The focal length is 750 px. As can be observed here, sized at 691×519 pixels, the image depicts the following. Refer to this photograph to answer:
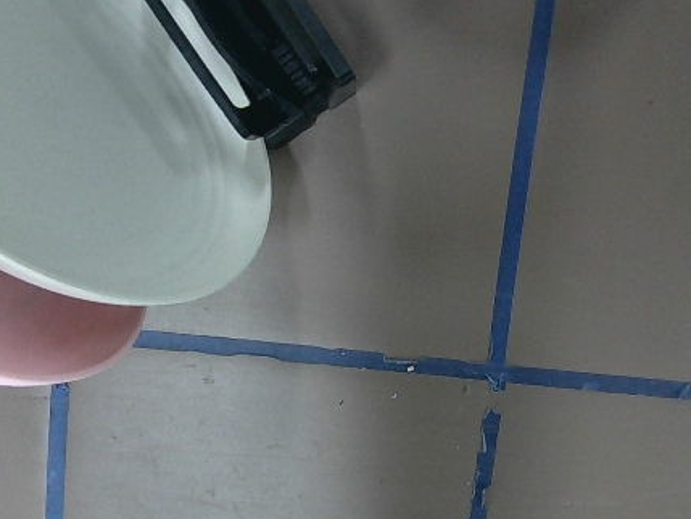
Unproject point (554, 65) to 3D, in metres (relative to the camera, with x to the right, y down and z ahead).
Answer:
(0.110, -0.101, 0.397)

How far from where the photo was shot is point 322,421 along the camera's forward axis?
41.8cm

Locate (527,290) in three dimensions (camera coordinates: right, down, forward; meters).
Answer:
(0.100, 0.017, 0.410)

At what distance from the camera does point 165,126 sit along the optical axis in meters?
0.358

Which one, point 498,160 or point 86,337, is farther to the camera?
point 498,160

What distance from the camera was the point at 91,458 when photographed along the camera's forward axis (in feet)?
1.377

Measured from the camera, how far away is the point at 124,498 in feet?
1.386

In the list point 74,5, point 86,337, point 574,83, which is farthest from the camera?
point 574,83

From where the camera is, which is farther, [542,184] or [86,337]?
[542,184]

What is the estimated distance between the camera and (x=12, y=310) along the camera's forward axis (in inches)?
11.27

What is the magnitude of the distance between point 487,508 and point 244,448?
144mm

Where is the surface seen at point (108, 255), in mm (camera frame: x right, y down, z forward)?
(-93, -1, 293)

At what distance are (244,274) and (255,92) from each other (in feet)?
0.325

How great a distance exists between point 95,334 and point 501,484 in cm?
24.6

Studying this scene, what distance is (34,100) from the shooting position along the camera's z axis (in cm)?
30.8

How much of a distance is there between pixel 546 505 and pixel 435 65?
0.254 metres

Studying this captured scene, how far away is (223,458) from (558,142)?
0.254 meters

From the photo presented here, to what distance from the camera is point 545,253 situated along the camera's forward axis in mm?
408

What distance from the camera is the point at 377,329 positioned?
0.412m

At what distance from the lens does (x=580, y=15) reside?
1.292 ft

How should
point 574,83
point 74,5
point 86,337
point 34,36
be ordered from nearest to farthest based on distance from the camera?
point 86,337, point 34,36, point 74,5, point 574,83

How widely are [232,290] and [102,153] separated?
115 mm

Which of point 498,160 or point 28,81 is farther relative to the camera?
point 498,160
